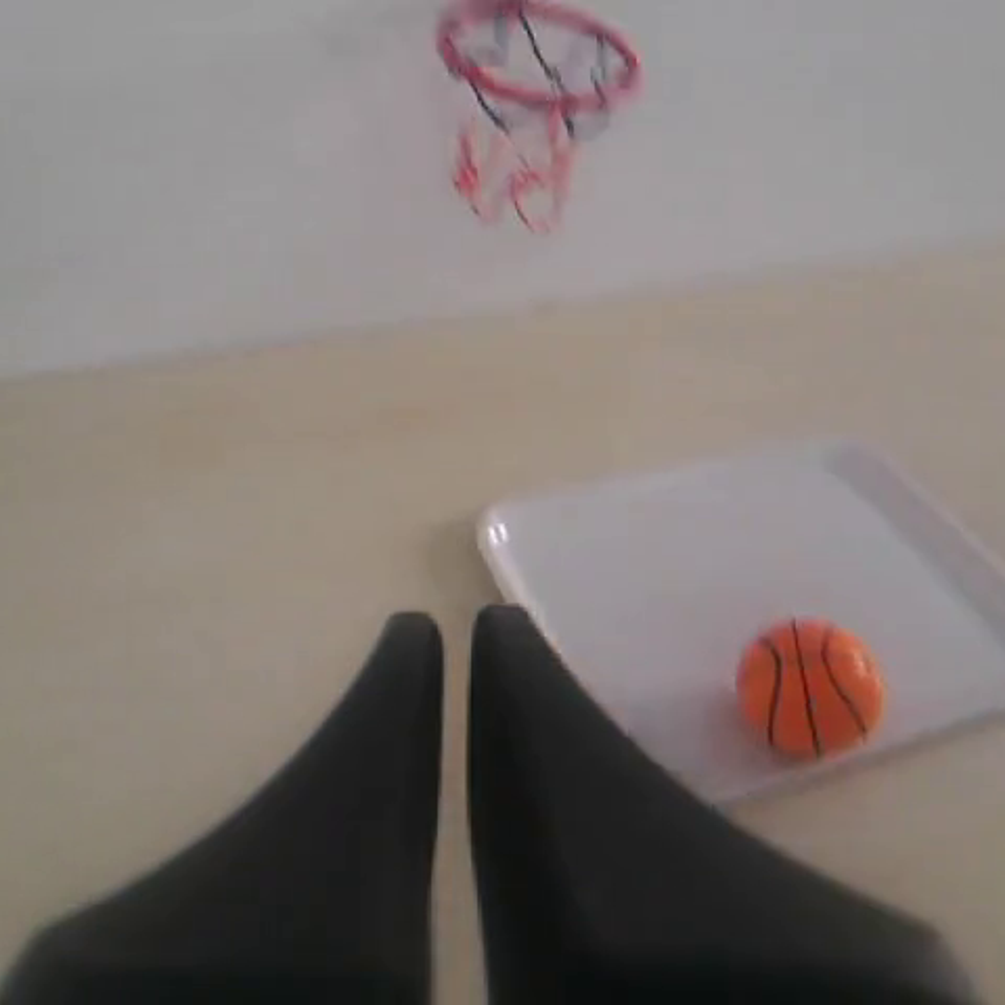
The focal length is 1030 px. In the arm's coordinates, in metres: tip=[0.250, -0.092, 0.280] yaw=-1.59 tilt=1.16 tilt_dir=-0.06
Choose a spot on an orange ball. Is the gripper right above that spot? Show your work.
Orange ball: pixel (811, 683)
Going straight down, the gripper lands: below the picture
Offset right in the picture ≈ 0.169 m
Offset up in the picture ≈ 0.180 m
Picture right, in the arm's axes = (cos(yaw), sin(yaw)) = (cos(-1.59), sin(-1.59)) = (-0.019, -1.000)
Picture up, in the arm's axes = (-sin(yaw), cos(yaw)) = (1.000, -0.019)
Move = offset right · picture right + offset up · picture up = 0.169 · (-0.019, -1.000) + 0.180 · (1.000, -0.019) = (0.177, -0.172) m
New position = tip + move = (0.250, -0.092) + (0.177, -0.172) = (0.427, -0.264) m
Distance to move = √(0.177² + (-0.172)²) = 0.247 m
Lined up (within 0.02 m)? 0.247 ≥ 0.02, so no
